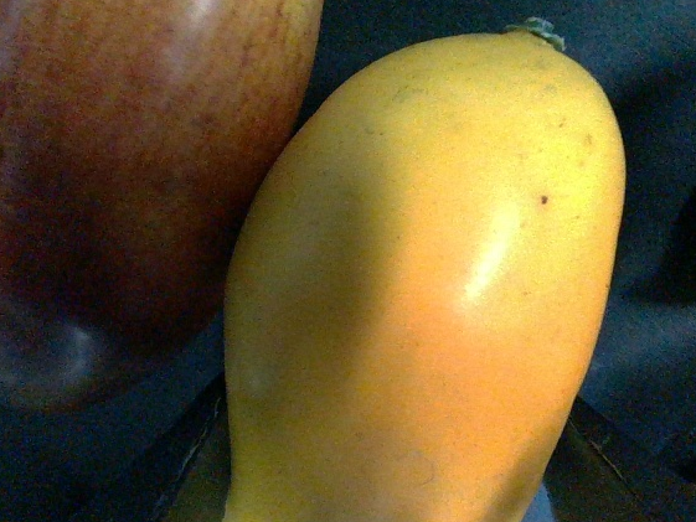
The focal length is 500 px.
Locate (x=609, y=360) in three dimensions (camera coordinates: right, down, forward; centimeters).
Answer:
(5.7, 2.2, 10.7)

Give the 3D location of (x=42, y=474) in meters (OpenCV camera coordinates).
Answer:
(-0.097, 0.067, 0.151)

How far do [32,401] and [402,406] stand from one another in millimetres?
69

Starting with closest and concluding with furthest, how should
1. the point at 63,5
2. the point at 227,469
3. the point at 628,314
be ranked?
the point at 63,5
the point at 227,469
the point at 628,314

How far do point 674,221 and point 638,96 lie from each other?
0.026 metres

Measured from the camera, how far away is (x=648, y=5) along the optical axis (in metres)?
0.089

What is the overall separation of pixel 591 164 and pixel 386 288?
0.107 ft

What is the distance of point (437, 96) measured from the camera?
66mm

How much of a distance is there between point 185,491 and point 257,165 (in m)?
0.049

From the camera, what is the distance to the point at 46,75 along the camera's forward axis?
0.064 meters

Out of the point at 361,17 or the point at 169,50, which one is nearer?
the point at 169,50

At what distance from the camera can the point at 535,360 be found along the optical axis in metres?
0.067

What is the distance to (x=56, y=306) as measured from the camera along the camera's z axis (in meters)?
0.075

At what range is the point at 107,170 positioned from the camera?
0.068 m

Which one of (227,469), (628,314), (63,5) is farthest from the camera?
(628,314)

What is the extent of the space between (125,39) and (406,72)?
0.122 feet

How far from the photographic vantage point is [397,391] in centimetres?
6.2

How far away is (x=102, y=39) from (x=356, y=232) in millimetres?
41

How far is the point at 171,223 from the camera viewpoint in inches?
2.88

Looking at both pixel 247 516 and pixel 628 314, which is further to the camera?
pixel 628 314

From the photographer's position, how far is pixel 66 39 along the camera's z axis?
6.3 cm

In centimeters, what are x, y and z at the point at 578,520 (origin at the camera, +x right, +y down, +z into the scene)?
(3.7, 4.2, 7.8)

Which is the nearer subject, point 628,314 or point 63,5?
point 63,5
